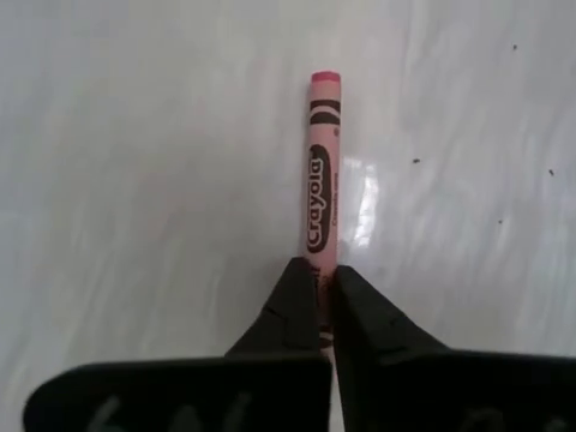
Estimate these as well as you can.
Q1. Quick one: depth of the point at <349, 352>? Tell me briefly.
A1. About 7.6 cm from the camera.

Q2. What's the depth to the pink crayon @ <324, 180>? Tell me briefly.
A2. About 10.5 cm from the camera.

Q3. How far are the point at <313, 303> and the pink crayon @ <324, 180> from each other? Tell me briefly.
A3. About 3.8 cm, straight-line.

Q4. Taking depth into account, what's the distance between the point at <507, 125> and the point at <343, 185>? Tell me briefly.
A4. approx 5.8 cm

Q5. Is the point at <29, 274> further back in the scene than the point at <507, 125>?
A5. no

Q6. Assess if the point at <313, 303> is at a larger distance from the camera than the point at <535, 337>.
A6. no

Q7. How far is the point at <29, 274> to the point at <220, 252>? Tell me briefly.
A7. About 4.5 cm apart.

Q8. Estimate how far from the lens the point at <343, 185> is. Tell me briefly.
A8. 10.9 cm, roughly.

